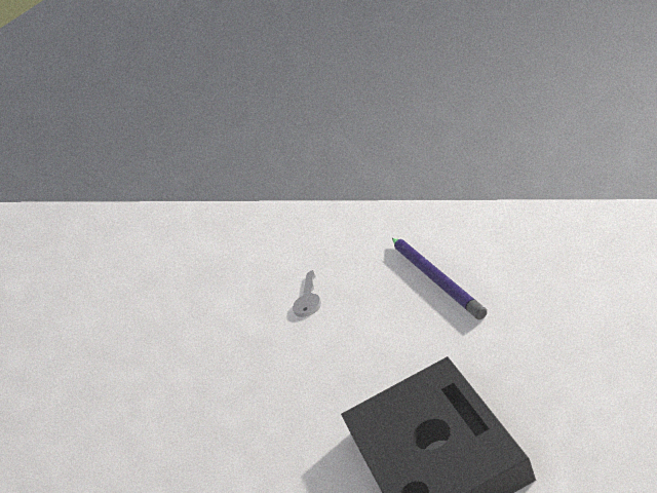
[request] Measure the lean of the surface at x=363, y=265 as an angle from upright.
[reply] 90 degrees
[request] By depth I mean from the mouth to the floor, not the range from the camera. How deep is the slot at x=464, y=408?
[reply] 0.5 inches
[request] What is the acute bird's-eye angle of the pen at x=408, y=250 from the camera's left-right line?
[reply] 65 degrees
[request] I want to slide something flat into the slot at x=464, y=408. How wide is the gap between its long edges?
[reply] 0.3 inches
